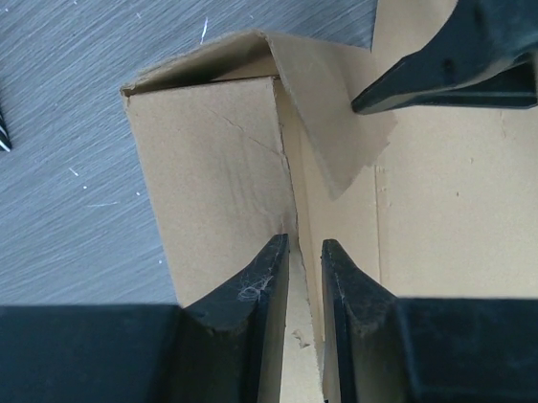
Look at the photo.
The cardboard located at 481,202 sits 30.9 centimeters from the camera.
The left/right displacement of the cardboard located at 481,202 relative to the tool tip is 14.6 centimeters to the right.
